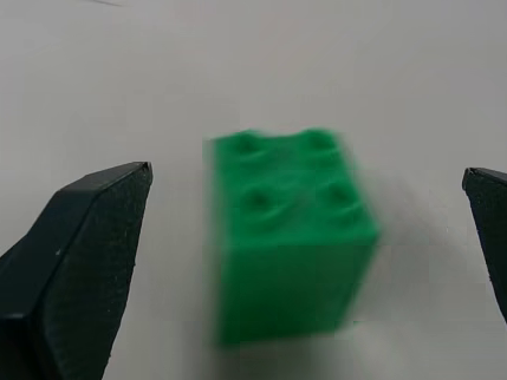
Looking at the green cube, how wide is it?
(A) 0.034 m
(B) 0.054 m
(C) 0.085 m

A

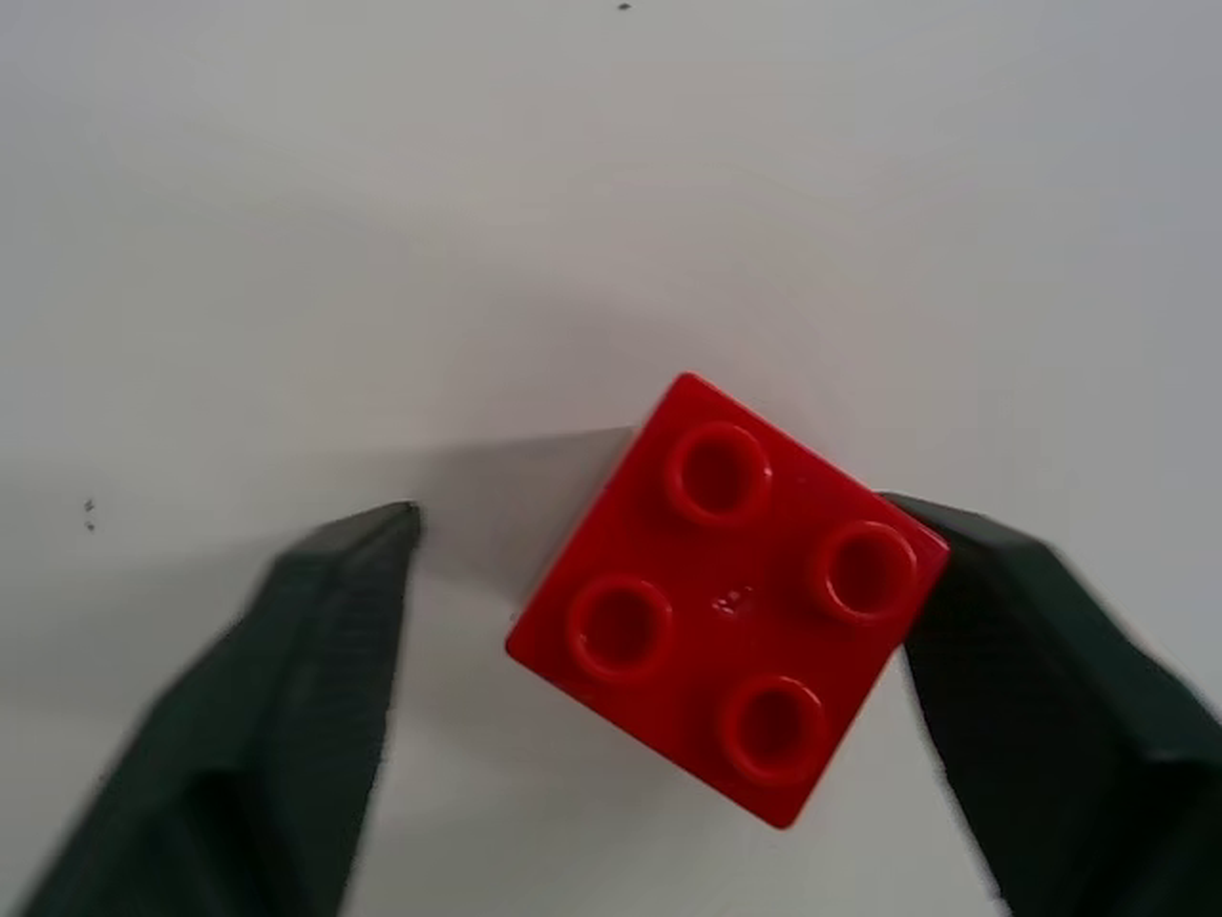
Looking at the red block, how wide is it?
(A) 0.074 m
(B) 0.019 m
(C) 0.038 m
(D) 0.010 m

C

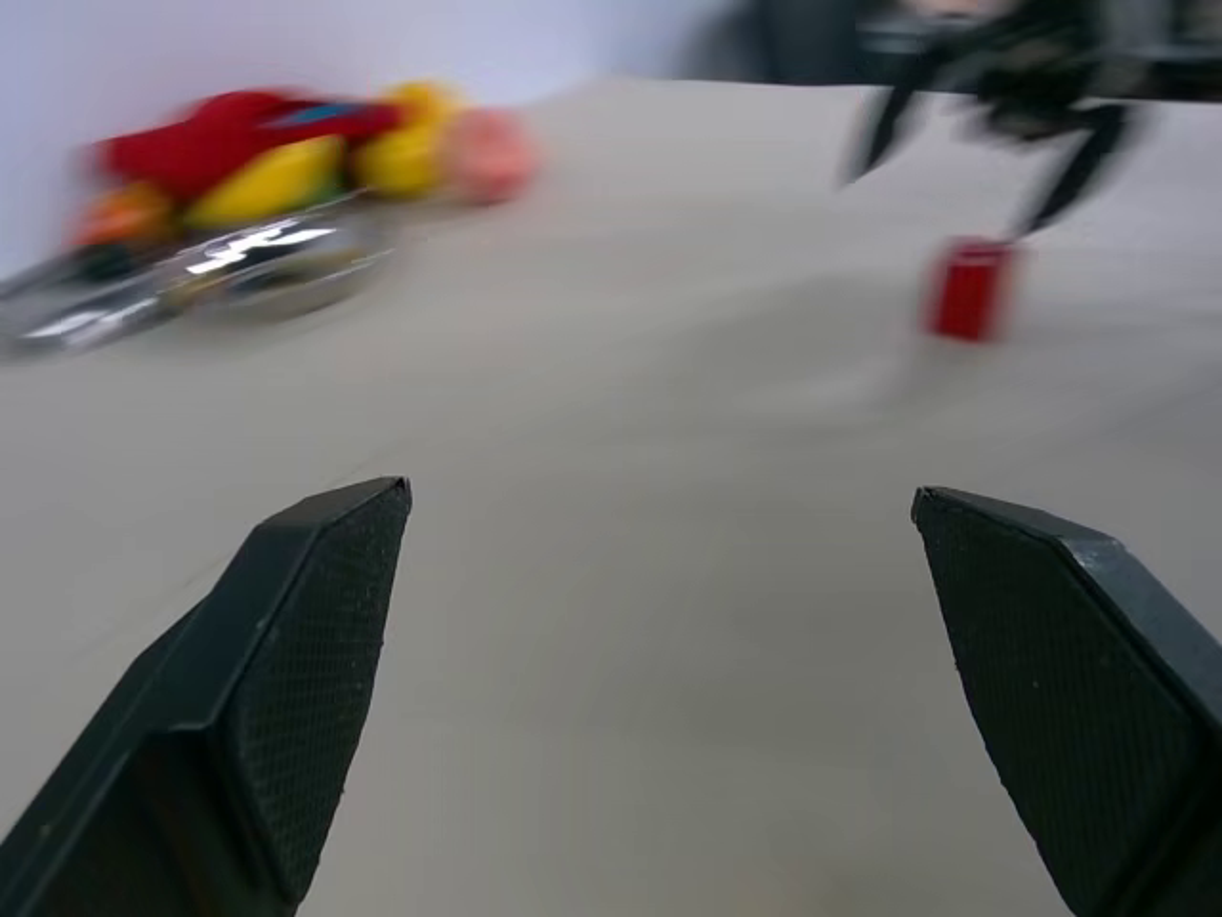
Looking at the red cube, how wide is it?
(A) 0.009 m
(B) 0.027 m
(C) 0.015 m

B

